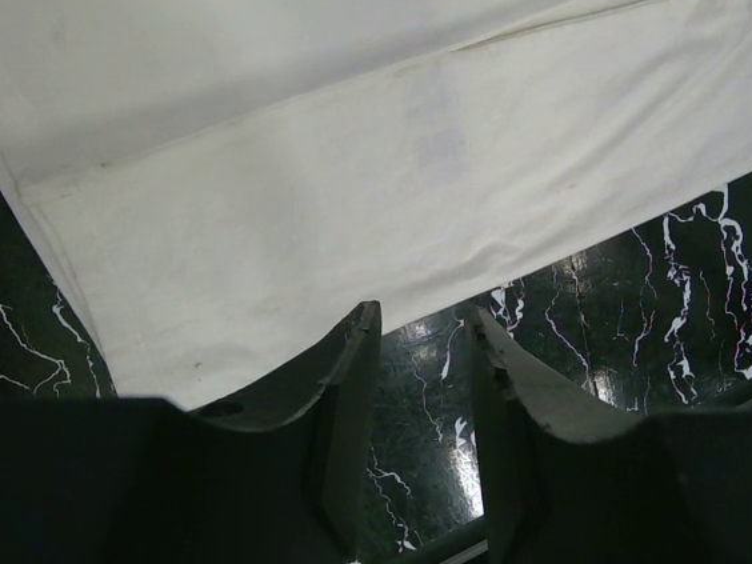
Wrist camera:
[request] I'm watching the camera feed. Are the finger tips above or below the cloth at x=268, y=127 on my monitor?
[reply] below
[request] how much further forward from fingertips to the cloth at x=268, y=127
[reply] 133 millimeters
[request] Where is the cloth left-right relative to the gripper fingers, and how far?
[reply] 79 millimeters left
